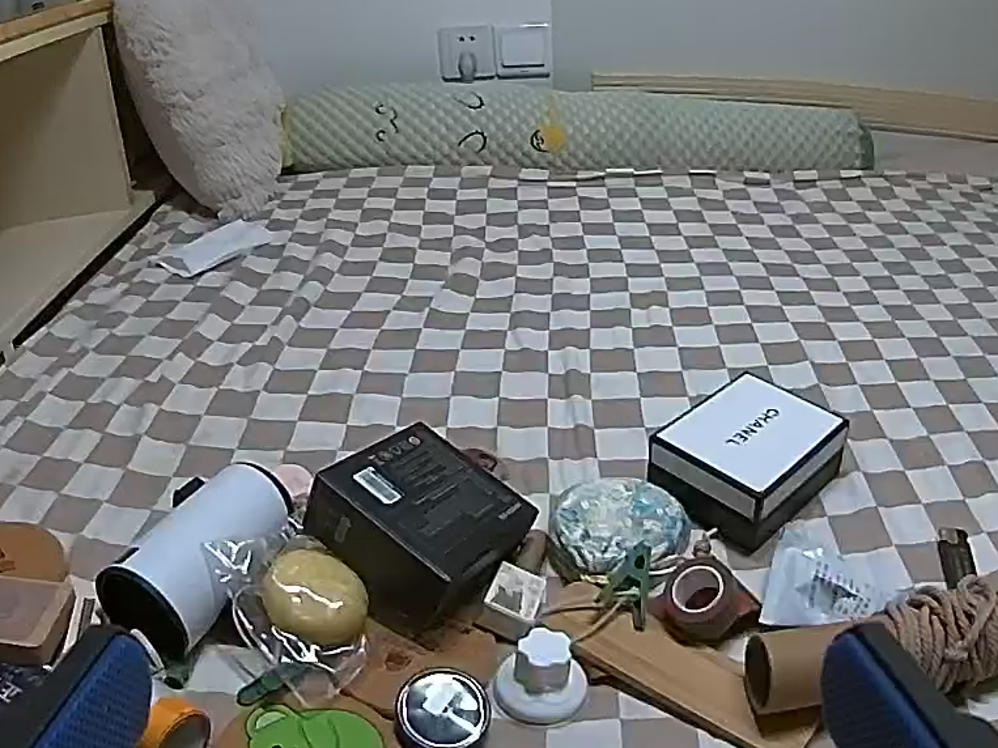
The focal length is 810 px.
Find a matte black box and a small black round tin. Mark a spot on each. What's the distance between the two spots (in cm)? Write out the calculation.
Matte black box: pixel (421, 525), depth ≈ 44.4 cm
Small black round tin: pixel (441, 714), depth ≈ 38.6 cm
Offset in the image plane ≈ 9.0 cm
Depth offset = 44.4 − 38.6 = 5.8 cm
Straight-line distance = √(offset in the image plane² + depth offset²) = √(9.0² + 5.8²) = 10.7 cm
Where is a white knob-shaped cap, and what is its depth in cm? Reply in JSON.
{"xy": [544, 668], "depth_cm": 39.7}
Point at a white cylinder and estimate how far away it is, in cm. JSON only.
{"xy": [192, 551], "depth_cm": 42.8}
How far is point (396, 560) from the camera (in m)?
0.43
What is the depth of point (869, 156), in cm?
113.7
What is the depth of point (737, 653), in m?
0.43
